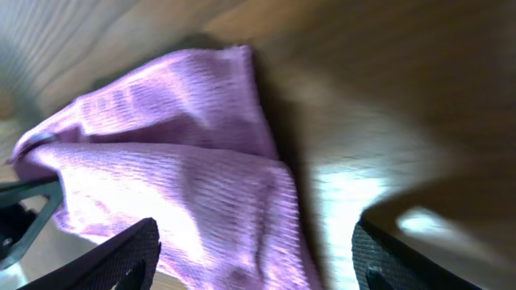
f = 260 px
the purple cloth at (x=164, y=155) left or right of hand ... left
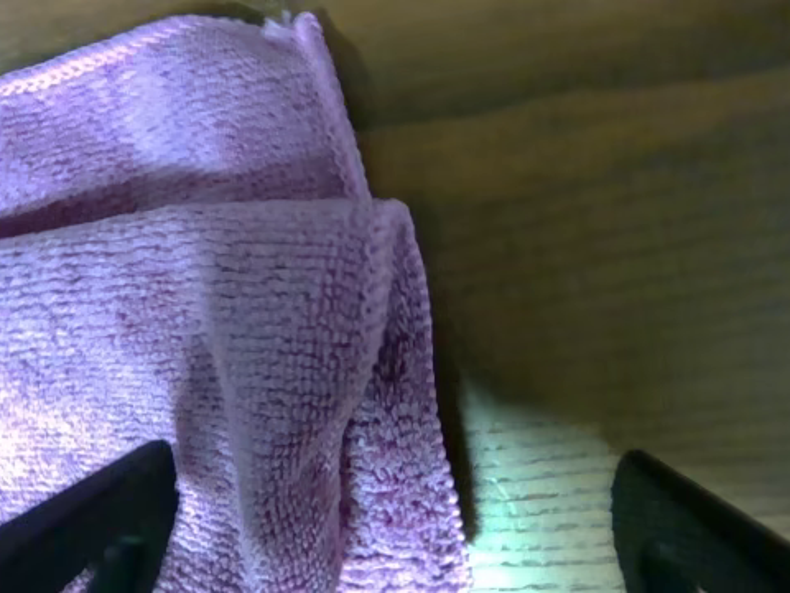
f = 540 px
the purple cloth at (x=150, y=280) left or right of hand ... left
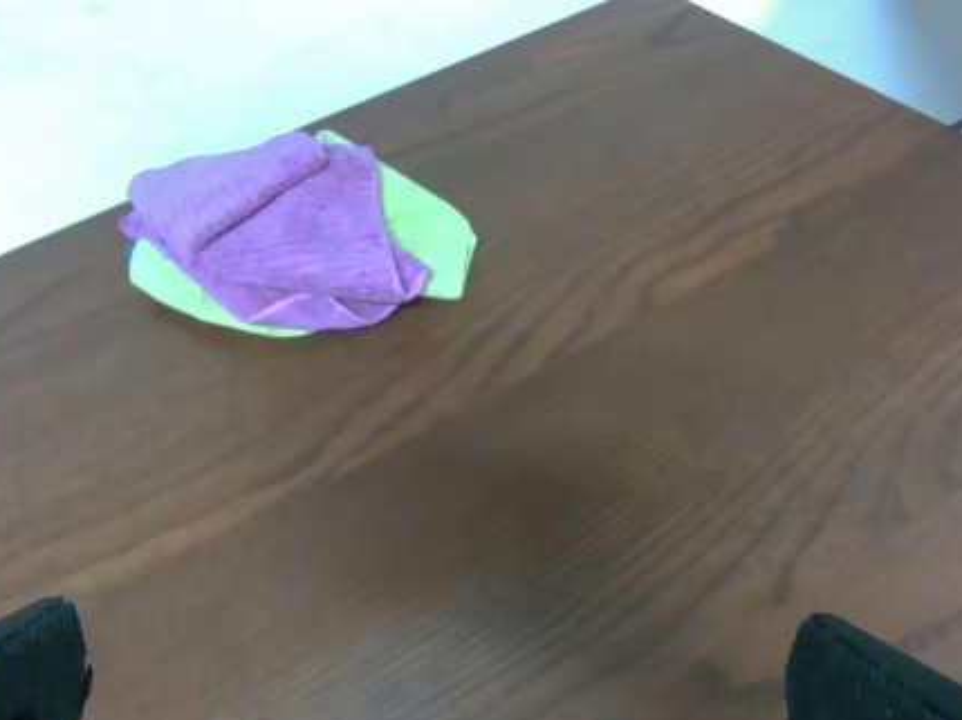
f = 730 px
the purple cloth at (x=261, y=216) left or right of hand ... left
